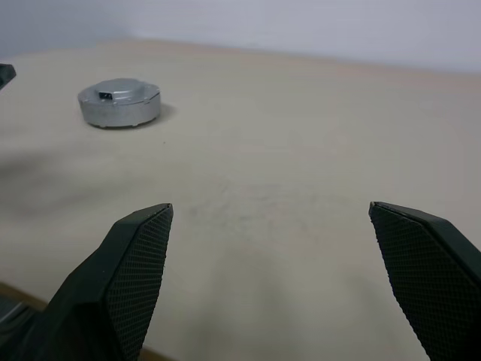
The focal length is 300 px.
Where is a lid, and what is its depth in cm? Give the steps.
Position in the image: (119, 91)
Edge pixels: (80, 104), (160, 100)
Size in pixels = sqrt((160 - 80)^2 + (104 - 100)^2) = 80 px
Physical size ≈ 8.7 cm
Depth = focal length * physical size / size in pixels = 300 * 8.7 / 80 = 32.6 cm
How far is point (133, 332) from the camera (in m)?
0.07
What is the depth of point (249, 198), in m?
0.23
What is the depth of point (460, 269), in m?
0.06
